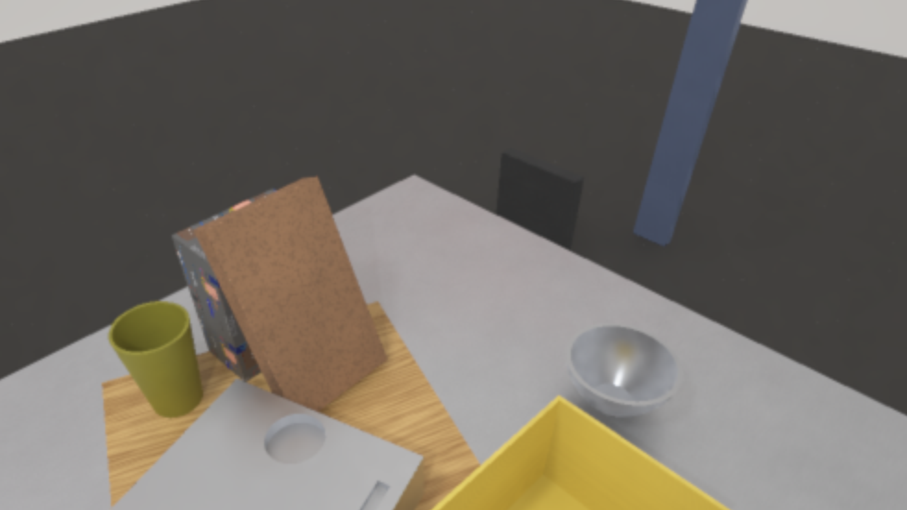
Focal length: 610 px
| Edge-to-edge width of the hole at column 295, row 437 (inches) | 2.0 in |
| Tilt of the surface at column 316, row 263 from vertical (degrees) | 24° |
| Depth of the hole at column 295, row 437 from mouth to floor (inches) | 0.5 in |
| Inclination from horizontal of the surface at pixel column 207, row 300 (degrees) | 90° |
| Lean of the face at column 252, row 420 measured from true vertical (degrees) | 90° |
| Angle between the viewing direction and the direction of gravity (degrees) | 54° |
